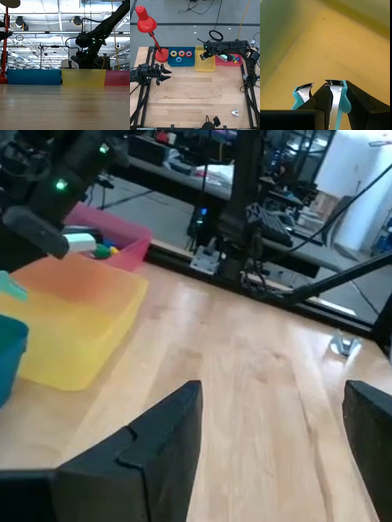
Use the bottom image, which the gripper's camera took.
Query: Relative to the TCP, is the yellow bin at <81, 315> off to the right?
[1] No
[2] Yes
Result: [1] No
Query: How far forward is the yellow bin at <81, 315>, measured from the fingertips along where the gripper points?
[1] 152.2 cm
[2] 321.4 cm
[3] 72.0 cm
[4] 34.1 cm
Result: [4] 34.1 cm
